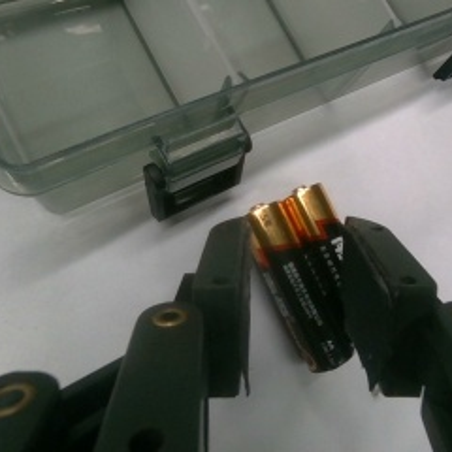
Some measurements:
the smoke-grey compartment box distance to camera (inches)	4.8
width (the battery at (313,322)) (inches)	0.6
d(the smoke-grey compartment box at (104,89), the battery at (313,322)) (inches)	3.6
the battery at (313,322) estimated length (inches)	1.8
